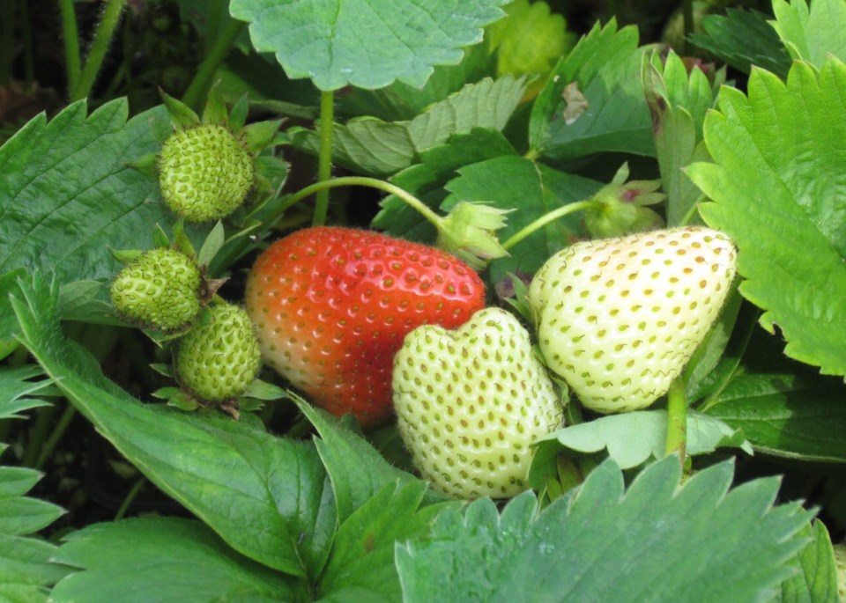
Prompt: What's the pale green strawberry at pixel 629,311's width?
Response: 0.027 m

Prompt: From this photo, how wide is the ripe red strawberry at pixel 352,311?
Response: 0.035 m

